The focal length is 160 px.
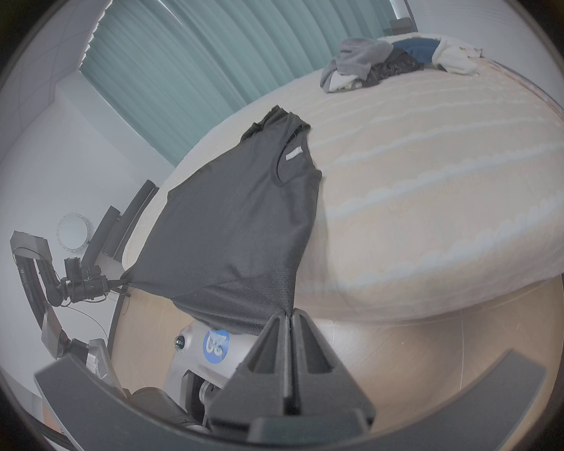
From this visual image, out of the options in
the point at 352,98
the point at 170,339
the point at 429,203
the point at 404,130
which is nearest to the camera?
the point at 429,203

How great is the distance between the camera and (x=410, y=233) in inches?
4.39

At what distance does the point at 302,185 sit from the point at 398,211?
0.107 m

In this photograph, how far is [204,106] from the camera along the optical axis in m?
1.469

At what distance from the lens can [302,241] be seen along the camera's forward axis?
15.2 cm

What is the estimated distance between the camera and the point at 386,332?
36.8 centimetres

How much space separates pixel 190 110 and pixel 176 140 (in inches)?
21.77

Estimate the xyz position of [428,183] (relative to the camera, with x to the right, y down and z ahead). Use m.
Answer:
(0.144, -0.043, 0.118)

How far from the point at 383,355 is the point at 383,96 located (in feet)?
2.199

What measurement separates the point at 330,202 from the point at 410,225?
0.084 meters

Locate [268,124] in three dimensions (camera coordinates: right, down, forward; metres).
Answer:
(-0.040, -0.296, 0.420)

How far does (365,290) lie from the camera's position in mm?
130

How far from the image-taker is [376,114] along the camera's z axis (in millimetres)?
219

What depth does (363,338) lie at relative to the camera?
0.386m

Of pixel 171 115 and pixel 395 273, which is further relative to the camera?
pixel 171 115

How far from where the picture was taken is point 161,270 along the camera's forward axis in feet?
0.968

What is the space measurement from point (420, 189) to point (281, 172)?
18.9cm

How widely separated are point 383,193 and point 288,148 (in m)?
0.201

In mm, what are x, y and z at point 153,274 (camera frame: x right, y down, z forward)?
(-302, 113, 304)

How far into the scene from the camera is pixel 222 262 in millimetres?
202

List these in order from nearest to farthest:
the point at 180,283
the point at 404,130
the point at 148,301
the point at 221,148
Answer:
the point at 404,130, the point at 180,283, the point at 221,148, the point at 148,301

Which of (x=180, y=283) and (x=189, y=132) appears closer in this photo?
(x=180, y=283)
